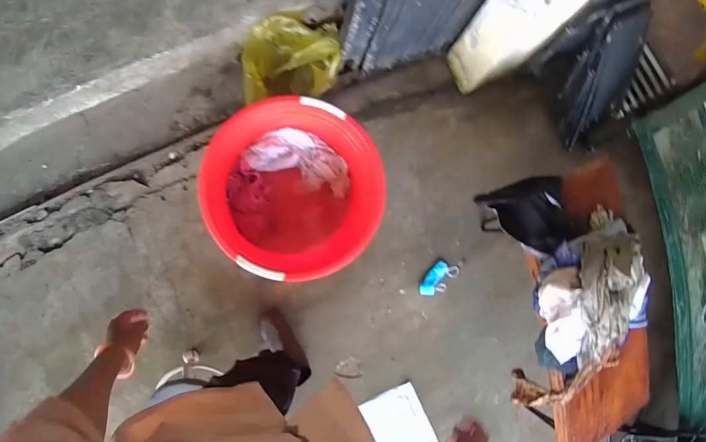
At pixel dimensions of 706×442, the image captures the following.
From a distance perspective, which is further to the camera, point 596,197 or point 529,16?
point 596,197

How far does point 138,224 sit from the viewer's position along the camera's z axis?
116.1 centimetres

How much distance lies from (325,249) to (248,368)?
39.9 cm

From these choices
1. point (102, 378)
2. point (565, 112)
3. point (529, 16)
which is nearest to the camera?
point (102, 378)

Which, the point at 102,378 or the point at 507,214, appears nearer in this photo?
the point at 102,378

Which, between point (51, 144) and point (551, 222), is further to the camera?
point (51, 144)

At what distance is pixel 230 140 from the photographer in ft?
3.67

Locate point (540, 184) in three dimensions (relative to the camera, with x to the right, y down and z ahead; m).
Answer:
(0.521, -0.082, 1.039)

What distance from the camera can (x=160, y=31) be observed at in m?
1.12

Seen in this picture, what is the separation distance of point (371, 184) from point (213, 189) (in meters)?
0.44

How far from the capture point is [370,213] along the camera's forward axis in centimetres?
113.7

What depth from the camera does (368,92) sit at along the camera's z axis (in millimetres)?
1373

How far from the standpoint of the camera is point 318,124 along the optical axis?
1207mm

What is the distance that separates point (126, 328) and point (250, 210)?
2.268 feet

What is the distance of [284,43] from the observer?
1.20 meters

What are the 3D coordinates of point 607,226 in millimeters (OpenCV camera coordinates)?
(759, 46, 1033)

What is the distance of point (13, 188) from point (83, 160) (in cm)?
29.6

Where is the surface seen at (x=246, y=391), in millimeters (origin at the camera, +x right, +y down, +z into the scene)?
(-135, 238, 511)

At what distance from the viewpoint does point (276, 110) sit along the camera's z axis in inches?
46.27

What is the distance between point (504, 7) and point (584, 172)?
0.51 metres

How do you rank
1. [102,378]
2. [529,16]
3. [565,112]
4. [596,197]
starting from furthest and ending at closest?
[565,112], [596,197], [529,16], [102,378]

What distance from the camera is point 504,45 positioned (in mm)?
1068

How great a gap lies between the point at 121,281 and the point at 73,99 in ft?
2.08
